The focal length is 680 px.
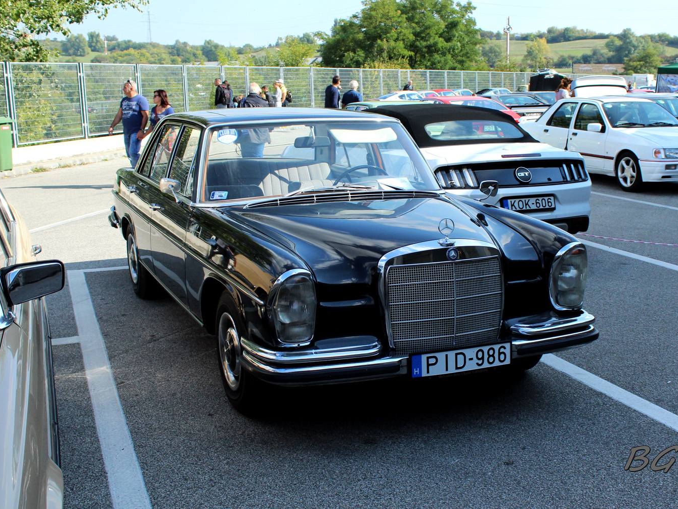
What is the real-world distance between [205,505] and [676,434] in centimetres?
233

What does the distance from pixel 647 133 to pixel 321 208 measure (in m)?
9.46

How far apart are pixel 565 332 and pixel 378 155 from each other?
1.81m

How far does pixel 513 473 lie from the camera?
3.04 metres

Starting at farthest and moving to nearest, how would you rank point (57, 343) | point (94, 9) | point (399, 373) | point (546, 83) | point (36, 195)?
point (546, 83) → point (94, 9) → point (36, 195) → point (57, 343) → point (399, 373)

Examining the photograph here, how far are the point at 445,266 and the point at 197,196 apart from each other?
1.71 meters

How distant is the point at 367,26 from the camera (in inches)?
2453

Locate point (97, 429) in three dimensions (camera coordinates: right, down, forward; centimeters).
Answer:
(-125, 90, 352)

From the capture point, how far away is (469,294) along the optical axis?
3335 millimetres

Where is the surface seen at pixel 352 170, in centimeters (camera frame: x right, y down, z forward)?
(9, -56, 450)

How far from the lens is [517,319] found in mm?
3494

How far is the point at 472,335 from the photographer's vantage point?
11.1 ft

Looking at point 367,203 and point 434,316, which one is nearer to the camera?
point 434,316

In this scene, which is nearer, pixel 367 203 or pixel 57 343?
pixel 367 203

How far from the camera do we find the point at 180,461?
3186 mm

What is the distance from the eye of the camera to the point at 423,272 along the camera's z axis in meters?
3.24

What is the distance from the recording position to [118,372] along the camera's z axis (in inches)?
168

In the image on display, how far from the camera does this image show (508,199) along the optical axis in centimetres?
653

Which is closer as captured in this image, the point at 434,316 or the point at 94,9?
the point at 434,316

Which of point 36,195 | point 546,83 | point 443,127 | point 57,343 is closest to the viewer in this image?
point 57,343

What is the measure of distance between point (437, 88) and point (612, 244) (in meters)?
35.5

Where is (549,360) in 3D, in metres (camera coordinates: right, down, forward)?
(1.39, 0.70, 4.44)

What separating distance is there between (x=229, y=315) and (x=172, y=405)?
0.69m
